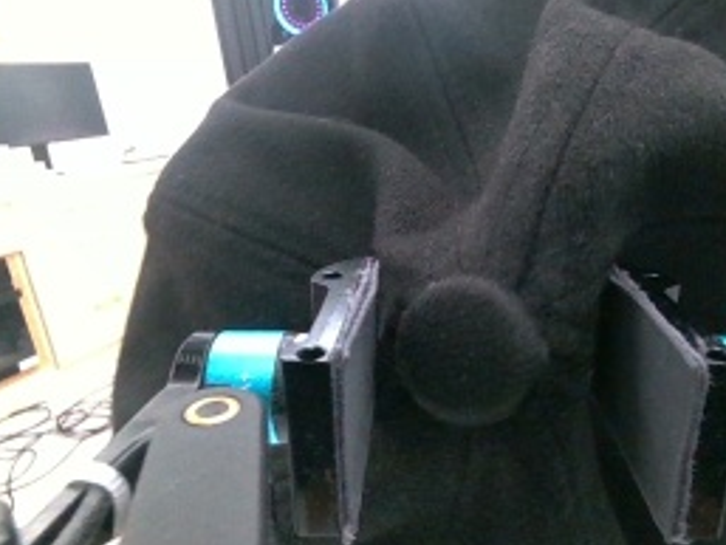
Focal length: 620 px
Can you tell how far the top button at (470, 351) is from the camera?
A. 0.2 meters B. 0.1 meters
B.
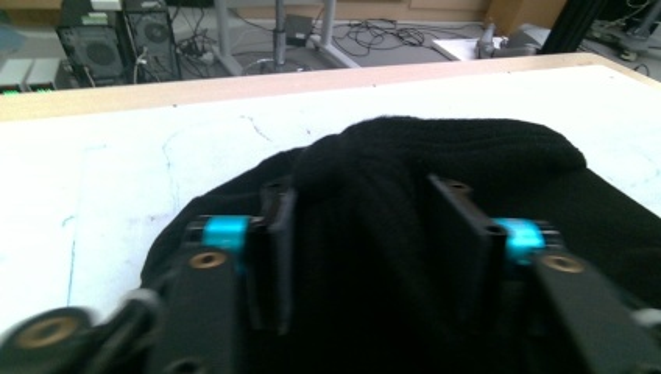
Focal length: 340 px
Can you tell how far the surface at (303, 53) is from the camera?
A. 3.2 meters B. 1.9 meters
B.
